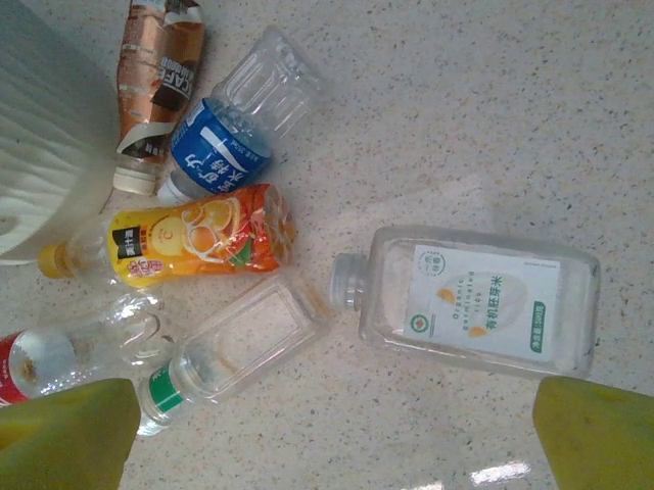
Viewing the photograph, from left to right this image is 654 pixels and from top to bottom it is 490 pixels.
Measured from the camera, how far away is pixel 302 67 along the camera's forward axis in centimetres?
26.1

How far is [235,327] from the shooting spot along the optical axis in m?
0.27

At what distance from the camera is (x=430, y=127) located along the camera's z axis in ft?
1.04

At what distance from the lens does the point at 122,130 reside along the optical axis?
12.84 inches

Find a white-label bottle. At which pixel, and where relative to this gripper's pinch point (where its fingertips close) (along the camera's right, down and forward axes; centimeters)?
(480, 300), offset (9.2, -0.3, 15.2)

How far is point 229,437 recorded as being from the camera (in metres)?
0.32

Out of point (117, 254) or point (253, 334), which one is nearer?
point (253, 334)

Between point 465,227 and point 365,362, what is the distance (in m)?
0.13

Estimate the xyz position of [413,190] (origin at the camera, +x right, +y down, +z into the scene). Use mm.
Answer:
(66, -46, 313)

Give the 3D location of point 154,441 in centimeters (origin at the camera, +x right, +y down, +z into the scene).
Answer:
(-14.5, 16.1, 33.1)

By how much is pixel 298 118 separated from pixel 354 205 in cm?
8.1

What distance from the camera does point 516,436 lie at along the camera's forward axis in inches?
11.00

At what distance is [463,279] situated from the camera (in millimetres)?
249

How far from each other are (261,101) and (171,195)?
0.11m

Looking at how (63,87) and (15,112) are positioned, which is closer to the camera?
(15,112)

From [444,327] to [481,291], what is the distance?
0.105 feet

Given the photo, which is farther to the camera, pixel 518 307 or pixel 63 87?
pixel 63 87

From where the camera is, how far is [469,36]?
31.8 centimetres
